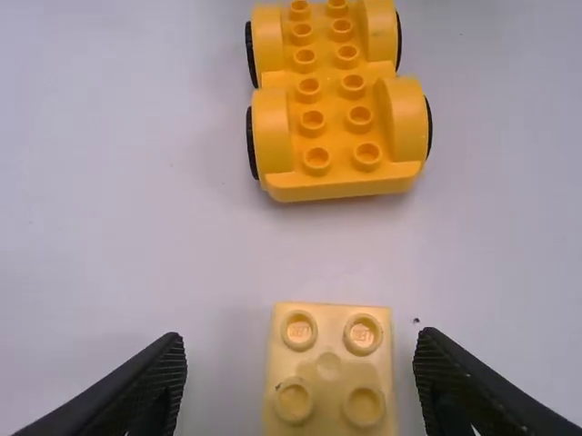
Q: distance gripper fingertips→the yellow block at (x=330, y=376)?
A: About 1.1 cm
